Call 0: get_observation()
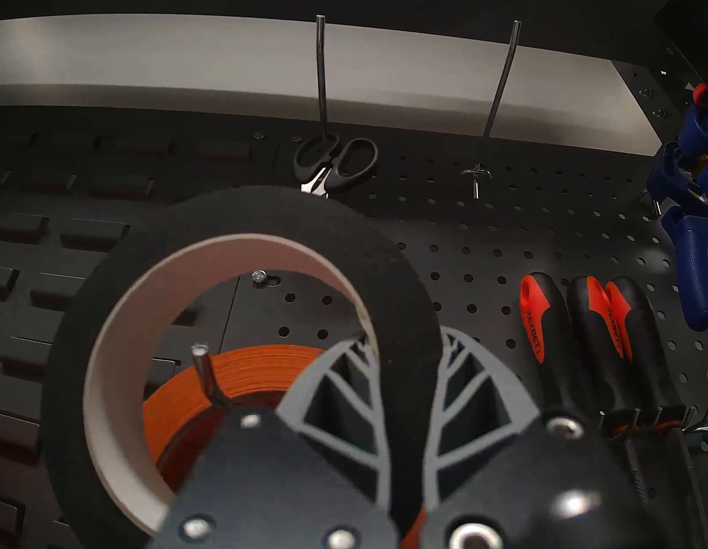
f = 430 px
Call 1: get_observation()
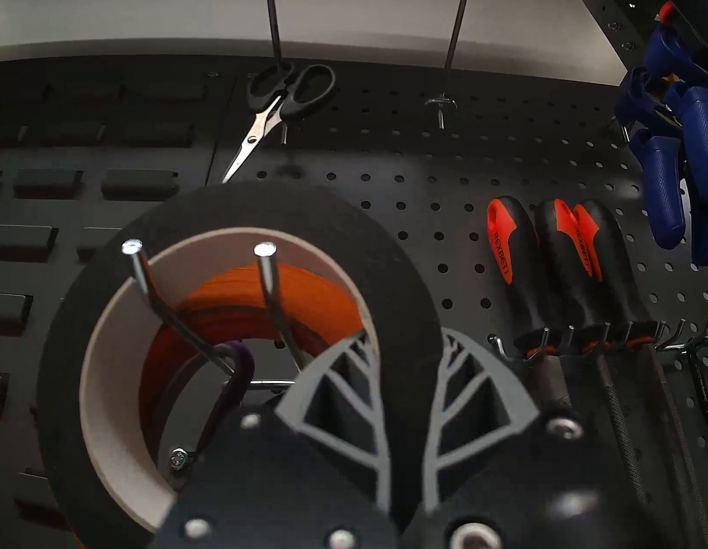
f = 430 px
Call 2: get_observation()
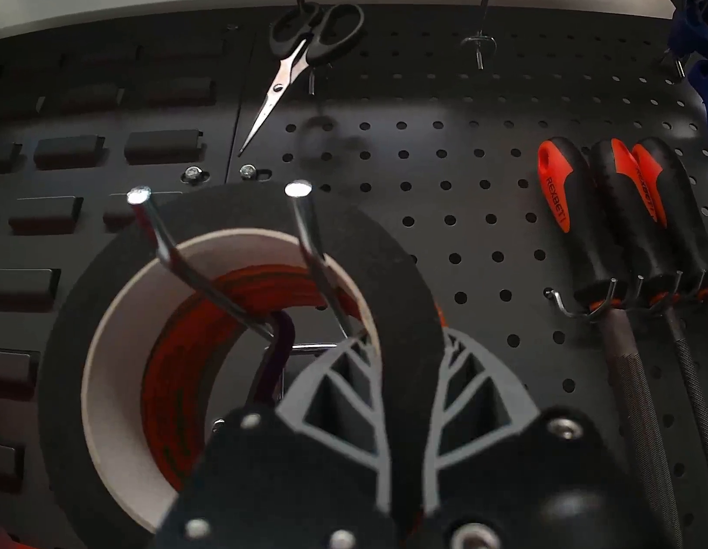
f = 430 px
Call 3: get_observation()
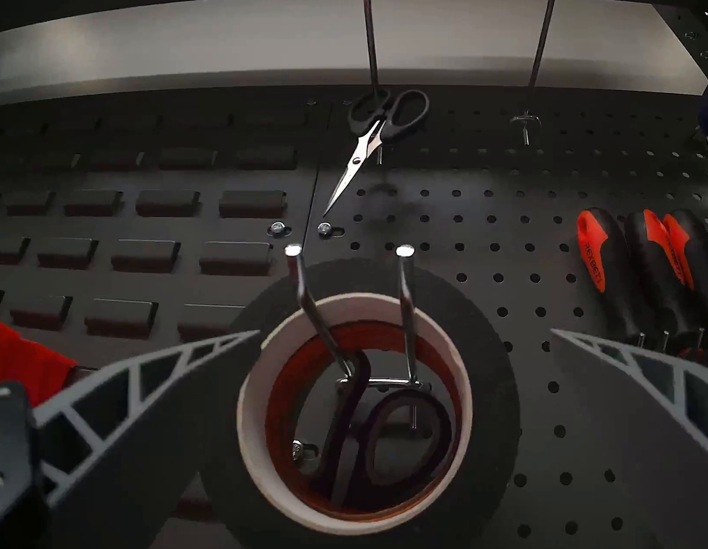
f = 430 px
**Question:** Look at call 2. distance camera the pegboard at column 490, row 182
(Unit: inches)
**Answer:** 10.1

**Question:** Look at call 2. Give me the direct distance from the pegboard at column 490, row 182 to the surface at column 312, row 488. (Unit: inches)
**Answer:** 9.0

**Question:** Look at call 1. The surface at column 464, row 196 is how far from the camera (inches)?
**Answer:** 12.1

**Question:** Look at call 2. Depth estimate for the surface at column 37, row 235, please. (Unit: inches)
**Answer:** 10.4

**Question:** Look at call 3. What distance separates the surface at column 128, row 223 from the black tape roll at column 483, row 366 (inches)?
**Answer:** 12.2

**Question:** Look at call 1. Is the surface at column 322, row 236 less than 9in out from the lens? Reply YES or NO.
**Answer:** YES

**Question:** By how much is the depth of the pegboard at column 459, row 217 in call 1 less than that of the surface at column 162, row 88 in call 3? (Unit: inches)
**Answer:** 13.1

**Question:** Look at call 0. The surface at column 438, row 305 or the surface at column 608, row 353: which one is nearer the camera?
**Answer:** surface at column 608, row 353

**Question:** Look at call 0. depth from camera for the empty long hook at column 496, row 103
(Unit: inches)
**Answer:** 11.5

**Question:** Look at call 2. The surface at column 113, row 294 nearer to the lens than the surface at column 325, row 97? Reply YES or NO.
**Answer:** YES

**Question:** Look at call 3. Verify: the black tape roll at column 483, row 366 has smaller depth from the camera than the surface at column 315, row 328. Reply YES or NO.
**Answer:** YES

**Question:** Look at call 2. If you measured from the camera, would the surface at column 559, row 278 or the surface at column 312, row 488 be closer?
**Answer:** surface at column 312, row 488

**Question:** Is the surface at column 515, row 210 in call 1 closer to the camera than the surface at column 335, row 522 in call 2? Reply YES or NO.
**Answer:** NO

